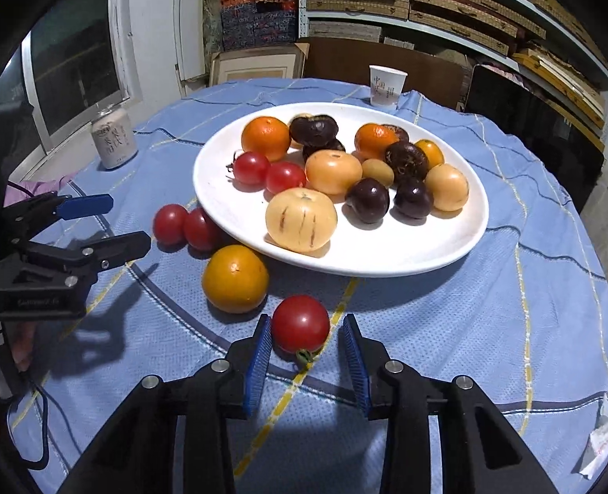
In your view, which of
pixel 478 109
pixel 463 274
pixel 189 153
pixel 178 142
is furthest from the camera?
pixel 478 109

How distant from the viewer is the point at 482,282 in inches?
5.49

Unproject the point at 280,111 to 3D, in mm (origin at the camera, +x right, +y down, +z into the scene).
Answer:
(-29, -164, 257)

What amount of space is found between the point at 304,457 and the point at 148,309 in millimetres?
131

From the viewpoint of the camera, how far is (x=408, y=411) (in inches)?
1.98

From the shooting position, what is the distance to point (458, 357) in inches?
4.35

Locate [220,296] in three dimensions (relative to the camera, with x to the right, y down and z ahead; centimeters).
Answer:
(-4.2, 2.5, 11.6)

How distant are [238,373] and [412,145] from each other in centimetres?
20.1

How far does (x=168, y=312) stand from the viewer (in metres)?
0.133

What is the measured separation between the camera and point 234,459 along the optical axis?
7.8cm

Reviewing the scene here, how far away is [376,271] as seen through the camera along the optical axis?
11.1cm

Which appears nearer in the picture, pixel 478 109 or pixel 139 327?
pixel 139 327

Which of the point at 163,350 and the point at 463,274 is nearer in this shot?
the point at 163,350

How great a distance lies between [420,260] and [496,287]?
80 millimetres

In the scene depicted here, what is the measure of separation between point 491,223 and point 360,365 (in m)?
0.201

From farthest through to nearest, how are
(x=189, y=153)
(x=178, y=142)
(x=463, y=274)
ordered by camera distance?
1. (x=178, y=142)
2. (x=189, y=153)
3. (x=463, y=274)

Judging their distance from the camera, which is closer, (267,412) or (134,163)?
(267,412)

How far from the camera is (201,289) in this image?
145 millimetres

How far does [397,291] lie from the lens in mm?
143

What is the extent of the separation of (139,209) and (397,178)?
0.798 feet

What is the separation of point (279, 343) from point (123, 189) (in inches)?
10.52

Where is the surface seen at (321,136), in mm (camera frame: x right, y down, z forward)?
(15, -93, 186)

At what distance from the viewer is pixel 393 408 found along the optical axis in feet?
0.180
